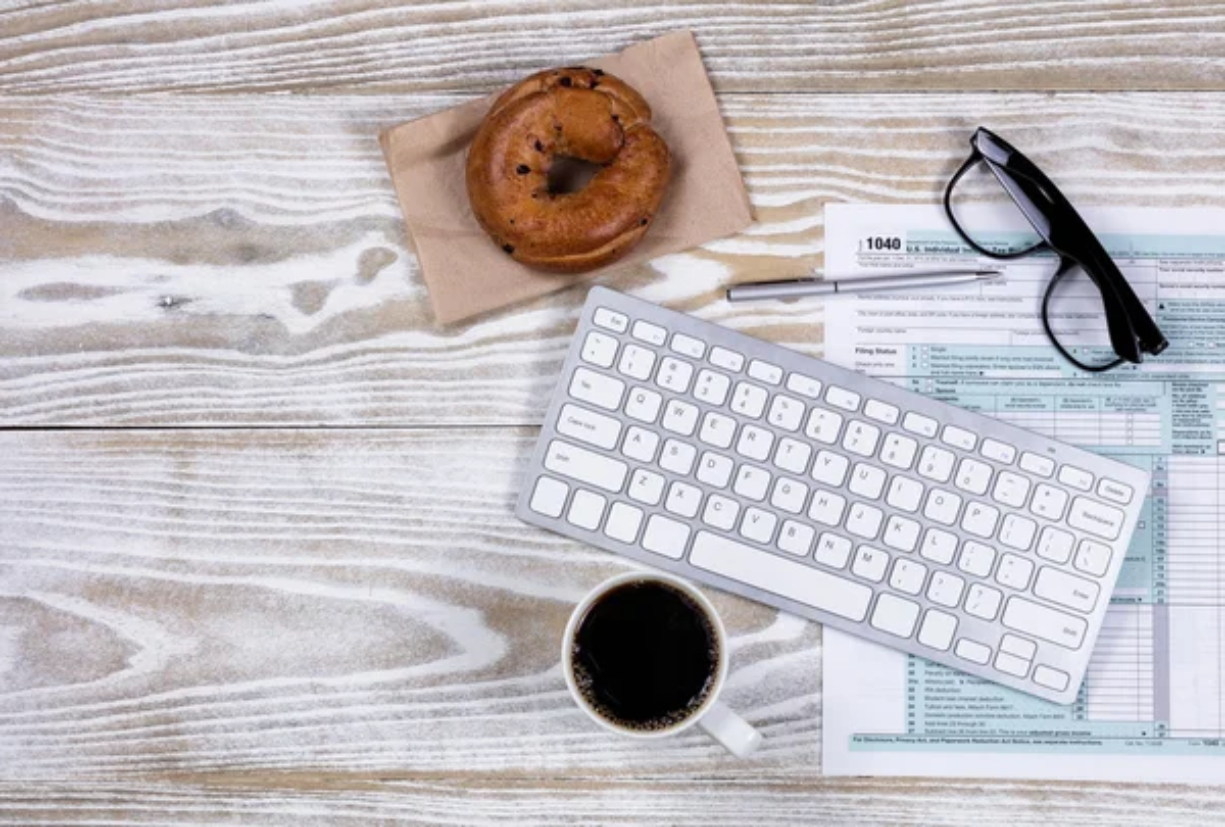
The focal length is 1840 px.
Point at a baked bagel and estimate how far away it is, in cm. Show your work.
Pixel: (578, 135)
Endpoints: (515, 260), (619, 80)
Apparent span = sqrt((619 - 515)**2 + (260 - 80)**2) = 208 px
True span ~ 9.8 cm
Depth = focal length * true span / apparent span = 1840 * 9.8 / 208 = 86.7 cm
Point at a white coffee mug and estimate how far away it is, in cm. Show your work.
Pixel: (699, 715)
Endpoints: (580, 601), (756, 748)
Apparent span = sqrt((756 - 580)**2 + (748 - 601)**2) = 229 px
True span ~ 10.7 cm
Depth = focal length * true span / apparent span = 1840 * 10.7 / 229 = 86.0 cm
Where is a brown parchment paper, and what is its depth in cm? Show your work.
Pixel: (491, 268)
Endpoints: (409, 231), (723, 133)
Apparent span = sqrt((723 - 409)**2 + (231 - 133)**2) = 329 px
True span ~ 16.1 cm
Depth = focal length * true span / apparent span = 1840 * 16.1 / 329 = 90.0 cm
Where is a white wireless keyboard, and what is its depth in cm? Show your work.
Pixel: (829, 497)
Endpoints: (554, 399), (1111, 589)
Apparent span = sqrt((1111 - 554)**2 + (589 - 399)**2) = 589 px
True span ~ 28.4 cm
Depth = focal length * true span / apparent span = 1840 * 28.4 / 589 = 88.7 cm
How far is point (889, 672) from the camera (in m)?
0.896
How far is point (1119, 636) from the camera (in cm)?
89.8
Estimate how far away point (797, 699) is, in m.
0.899
